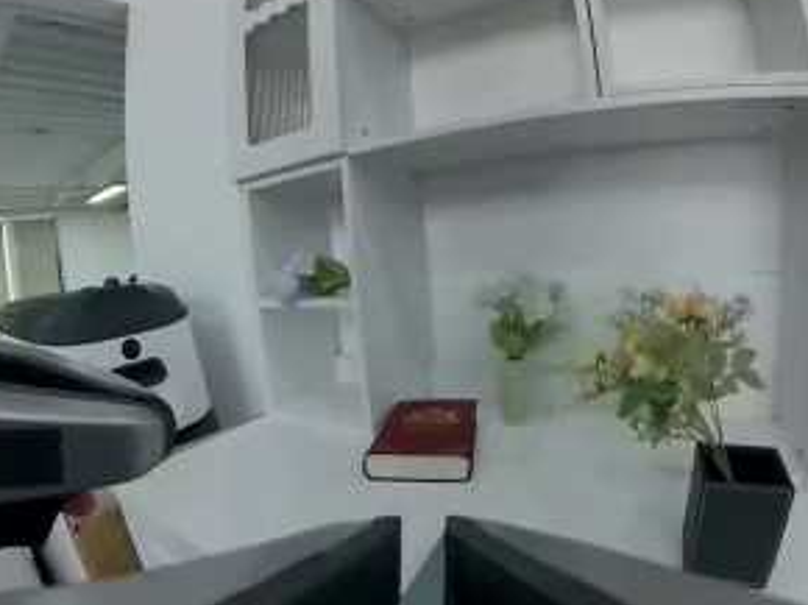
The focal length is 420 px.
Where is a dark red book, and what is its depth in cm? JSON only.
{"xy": [424, 441], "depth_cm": 63.1}
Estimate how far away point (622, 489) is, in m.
0.526
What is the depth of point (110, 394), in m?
0.130
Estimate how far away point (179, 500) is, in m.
0.563
